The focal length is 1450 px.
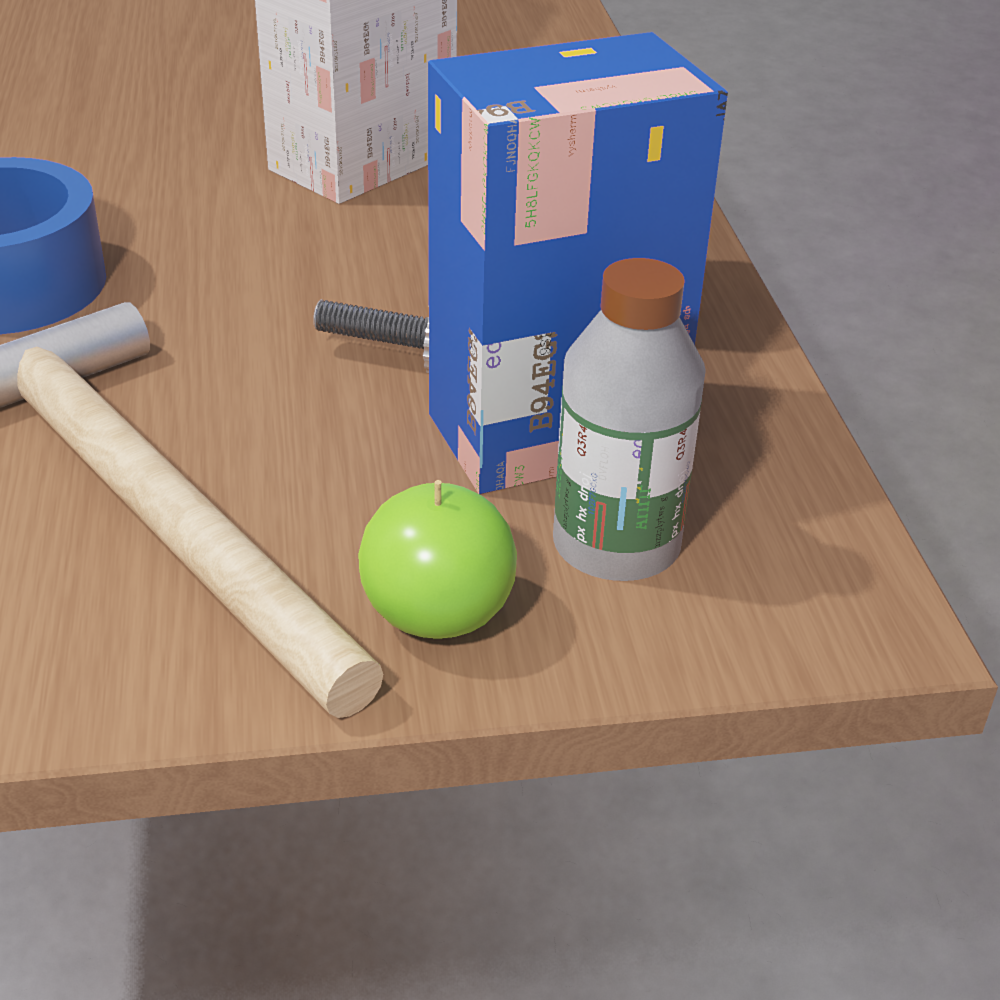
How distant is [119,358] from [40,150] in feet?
0.857

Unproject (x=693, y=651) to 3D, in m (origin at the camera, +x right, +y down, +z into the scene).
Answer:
(0.075, 0.059, 0.559)

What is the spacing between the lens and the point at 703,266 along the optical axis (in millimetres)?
602

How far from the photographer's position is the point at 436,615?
0.531 metres

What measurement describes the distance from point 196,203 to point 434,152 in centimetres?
29.2

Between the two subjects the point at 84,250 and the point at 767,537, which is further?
the point at 84,250

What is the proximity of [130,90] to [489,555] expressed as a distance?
571 millimetres

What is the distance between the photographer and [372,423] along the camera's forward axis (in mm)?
671

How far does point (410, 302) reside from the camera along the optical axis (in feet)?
2.481

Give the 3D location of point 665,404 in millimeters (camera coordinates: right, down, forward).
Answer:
(62, -36, 537)

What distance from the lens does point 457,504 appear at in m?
0.537

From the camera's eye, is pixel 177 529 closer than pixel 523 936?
Yes

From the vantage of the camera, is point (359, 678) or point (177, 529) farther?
point (177, 529)

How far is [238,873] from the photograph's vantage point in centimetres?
126.8

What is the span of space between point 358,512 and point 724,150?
1.972 m

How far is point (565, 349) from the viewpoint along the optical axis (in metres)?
0.600

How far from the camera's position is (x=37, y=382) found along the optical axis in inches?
25.58

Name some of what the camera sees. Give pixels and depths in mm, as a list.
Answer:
- hammer (179, 505): 580 mm
